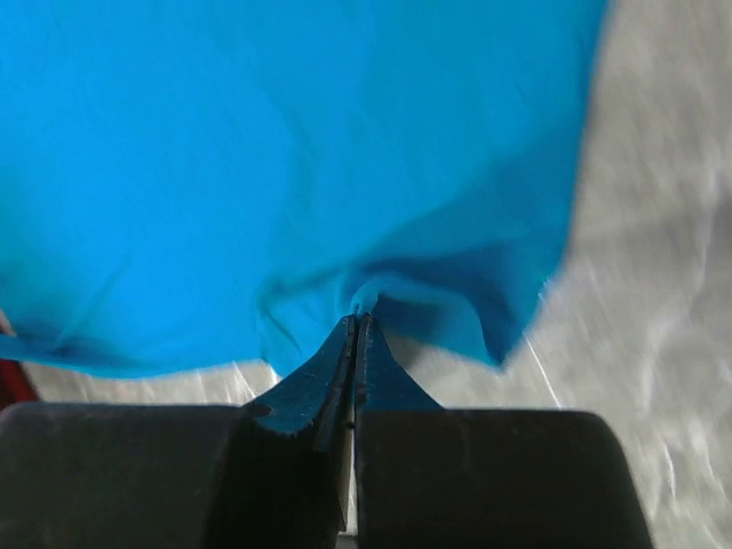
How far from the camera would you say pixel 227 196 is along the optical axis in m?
0.271

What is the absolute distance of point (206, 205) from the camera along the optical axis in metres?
0.283

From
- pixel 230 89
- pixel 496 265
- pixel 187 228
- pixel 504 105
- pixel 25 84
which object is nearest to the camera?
pixel 504 105

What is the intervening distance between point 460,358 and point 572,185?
10.1 centimetres

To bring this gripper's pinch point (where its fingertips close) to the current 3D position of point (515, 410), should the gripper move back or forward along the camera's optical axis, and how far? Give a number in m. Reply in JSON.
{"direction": "back", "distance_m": 0.115}

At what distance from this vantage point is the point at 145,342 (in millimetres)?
374

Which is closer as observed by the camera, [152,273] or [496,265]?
[496,265]

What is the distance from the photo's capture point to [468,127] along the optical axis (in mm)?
190

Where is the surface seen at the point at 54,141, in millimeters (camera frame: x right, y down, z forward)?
(-248, -101, 343)

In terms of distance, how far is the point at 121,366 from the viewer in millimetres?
403

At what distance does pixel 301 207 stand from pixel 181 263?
12.1 cm

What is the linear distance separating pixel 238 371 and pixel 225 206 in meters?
0.124

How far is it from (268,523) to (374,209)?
0.190m

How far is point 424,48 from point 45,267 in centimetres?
41.3

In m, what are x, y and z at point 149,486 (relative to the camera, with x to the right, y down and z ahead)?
(-0.015, 0.015, 0.030)

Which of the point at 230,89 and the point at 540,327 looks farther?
the point at 230,89

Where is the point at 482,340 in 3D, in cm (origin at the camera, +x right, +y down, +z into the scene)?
(5.1, 3.3, 21.6)

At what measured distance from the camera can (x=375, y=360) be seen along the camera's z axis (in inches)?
4.07

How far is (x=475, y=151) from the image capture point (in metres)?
0.192

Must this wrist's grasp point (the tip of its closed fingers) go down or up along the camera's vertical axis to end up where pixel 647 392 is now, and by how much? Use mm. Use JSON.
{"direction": "down", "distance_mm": 33}

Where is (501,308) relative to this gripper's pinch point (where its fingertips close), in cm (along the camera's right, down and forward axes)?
(6.4, -0.2, 6.1)

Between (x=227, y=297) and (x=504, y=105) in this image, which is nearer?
(x=504, y=105)

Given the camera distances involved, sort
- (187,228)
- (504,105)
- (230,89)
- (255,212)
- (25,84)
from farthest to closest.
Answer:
(25,84), (187,228), (255,212), (230,89), (504,105)

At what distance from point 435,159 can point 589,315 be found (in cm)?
9.5

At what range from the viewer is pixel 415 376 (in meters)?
0.250

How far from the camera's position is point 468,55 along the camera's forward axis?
0.591 ft

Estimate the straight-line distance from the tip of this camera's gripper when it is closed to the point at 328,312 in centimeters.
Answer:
11.5
